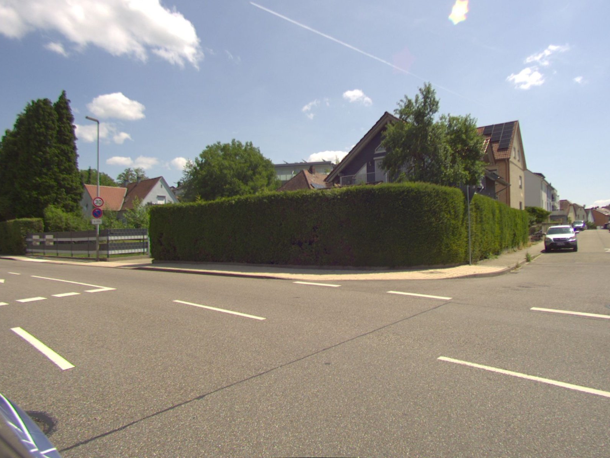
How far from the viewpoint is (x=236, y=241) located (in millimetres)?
15090

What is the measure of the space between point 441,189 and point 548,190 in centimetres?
7170

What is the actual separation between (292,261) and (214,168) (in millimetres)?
48368

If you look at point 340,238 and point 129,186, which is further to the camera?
point 129,186

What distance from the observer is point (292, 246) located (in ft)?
44.5

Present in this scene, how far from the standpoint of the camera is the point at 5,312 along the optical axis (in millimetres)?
7767

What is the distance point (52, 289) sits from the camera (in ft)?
35.9

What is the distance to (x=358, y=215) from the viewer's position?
13.0 meters

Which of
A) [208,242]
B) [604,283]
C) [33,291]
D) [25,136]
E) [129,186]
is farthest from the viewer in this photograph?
[129,186]

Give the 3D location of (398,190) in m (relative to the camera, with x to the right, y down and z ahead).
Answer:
(3.25, -1.28, 13.04)

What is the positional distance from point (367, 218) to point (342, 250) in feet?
4.48

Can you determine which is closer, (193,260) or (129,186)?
(193,260)

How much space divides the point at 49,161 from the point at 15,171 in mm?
3309

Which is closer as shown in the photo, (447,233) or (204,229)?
(447,233)

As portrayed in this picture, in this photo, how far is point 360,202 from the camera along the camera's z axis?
13.0m

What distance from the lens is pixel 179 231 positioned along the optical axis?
17.4 meters

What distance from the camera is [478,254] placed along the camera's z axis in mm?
16262

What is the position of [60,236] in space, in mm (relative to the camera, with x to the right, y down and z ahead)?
(-16608, 521, 26556)

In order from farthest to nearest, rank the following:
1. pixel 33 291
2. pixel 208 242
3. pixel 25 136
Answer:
pixel 25 136 > pixel 208 242 > pixel 33 291

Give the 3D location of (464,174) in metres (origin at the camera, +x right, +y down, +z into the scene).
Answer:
(7.04, -2.30, 16.49)

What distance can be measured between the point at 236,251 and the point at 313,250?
137 inches

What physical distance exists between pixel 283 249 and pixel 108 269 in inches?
358

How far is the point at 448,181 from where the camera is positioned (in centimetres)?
1669
